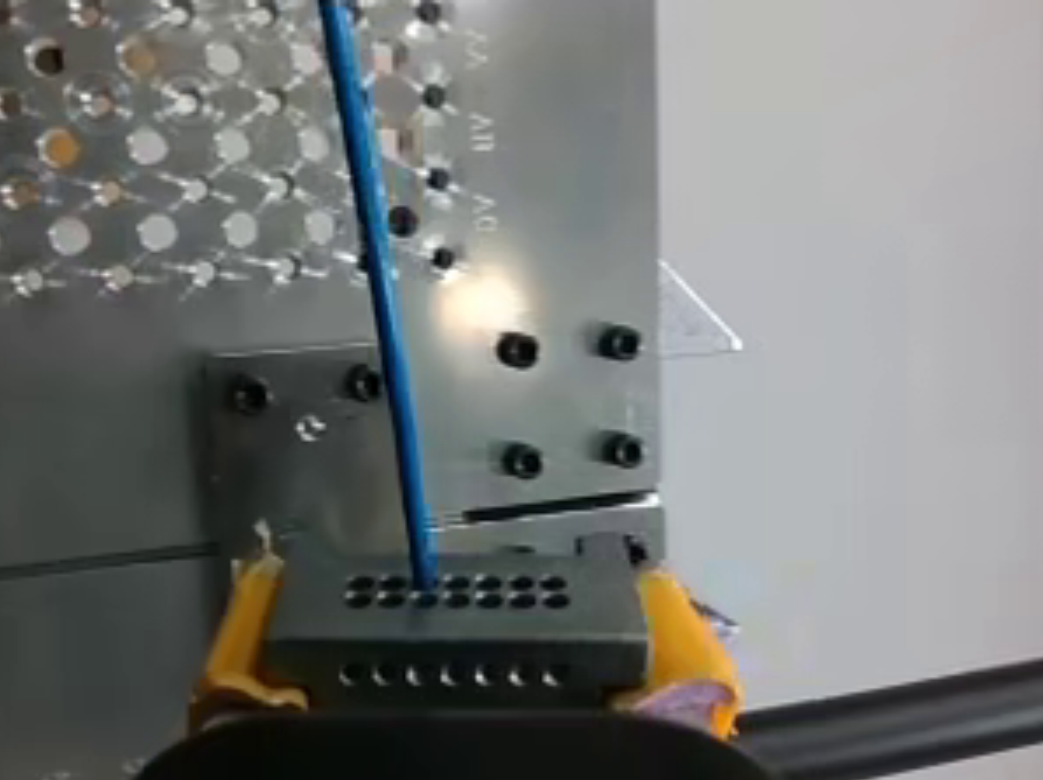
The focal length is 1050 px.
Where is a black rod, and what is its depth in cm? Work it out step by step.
Location: (852, 739)
Endpoints: (958, 678), (972, 757)
Span in the image = sqrt((972 - 958)^2 + (757 - 678)^2) = 80 px
Physical span: about 2.8 cm
Depth = focal length * physical span / span in the image = 1050 * 2.8 / 80 = 36.8 cm
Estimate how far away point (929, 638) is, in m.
0.38
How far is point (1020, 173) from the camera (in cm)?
34.4
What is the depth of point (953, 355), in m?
0.35
